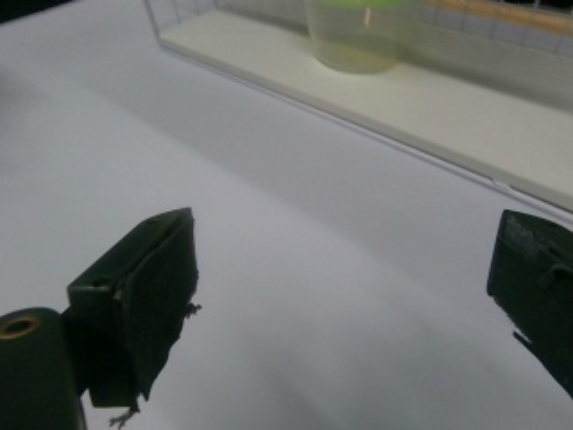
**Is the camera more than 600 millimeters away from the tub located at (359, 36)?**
no

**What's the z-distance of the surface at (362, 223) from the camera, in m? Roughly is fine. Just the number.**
0.22

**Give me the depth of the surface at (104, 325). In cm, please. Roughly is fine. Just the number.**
6

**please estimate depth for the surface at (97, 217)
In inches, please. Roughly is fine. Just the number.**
9

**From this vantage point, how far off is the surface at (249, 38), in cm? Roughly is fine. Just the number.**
36

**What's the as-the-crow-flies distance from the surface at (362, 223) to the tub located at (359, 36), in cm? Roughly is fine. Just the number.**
14

